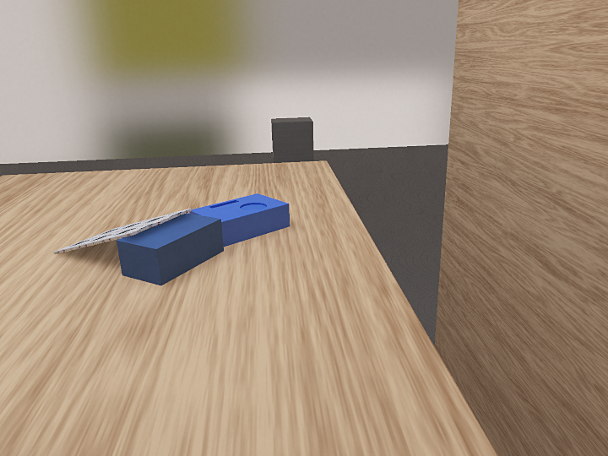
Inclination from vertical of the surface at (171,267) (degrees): 0
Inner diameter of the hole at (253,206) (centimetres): 4.2
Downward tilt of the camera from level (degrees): 20
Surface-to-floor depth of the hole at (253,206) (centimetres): 0.3
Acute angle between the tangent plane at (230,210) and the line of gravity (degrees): 90
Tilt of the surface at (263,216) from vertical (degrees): 0
